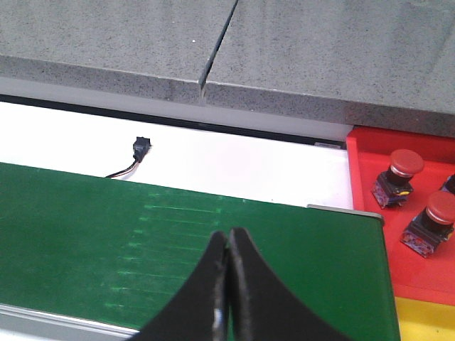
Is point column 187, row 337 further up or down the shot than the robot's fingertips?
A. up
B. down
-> B
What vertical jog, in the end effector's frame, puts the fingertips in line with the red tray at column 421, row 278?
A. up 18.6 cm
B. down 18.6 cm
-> B
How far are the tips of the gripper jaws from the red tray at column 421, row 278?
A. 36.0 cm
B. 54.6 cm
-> A
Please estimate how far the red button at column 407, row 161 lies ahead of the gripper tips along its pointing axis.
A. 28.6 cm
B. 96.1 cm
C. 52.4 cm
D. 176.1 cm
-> A
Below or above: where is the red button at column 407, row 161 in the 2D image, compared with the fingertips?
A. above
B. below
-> A
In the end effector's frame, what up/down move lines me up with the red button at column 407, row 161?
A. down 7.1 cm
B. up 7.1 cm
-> A
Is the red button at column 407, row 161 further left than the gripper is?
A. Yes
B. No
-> B
